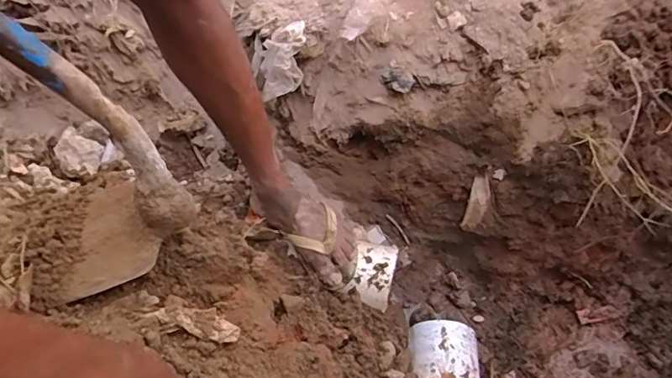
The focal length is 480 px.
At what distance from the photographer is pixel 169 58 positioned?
2.147 ft

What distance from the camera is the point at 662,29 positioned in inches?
28.76

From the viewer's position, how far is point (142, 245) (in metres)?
0.607

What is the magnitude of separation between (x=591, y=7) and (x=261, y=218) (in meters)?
0.622

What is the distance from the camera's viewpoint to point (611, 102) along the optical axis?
0.759 meters

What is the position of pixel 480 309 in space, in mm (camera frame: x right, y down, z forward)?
(267, 224, 897)

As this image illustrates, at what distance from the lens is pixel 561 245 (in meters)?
0.848

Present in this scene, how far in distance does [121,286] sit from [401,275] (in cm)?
49.2

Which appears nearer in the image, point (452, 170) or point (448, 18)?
point (448, 18)

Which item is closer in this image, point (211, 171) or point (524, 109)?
point (524, 109)

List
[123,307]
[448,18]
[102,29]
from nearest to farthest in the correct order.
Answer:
[123,307], [448,18], [102,29]

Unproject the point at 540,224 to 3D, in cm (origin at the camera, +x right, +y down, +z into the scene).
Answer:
(35.6, 6.2, 84.2)

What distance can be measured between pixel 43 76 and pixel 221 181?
0.432 meters

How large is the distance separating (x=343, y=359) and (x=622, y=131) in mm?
565

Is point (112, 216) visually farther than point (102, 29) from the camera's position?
No

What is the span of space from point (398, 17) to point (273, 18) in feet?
0.675

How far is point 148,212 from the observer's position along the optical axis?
0.584 m

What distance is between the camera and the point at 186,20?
596 millimetres

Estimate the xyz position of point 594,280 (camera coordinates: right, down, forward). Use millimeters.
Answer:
(468, 165, 876)

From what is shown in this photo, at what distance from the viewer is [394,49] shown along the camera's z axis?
752 mm

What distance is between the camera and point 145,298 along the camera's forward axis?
2.019ft

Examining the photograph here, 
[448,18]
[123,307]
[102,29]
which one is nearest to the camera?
[123,307]

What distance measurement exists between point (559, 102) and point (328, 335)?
497 millimetres
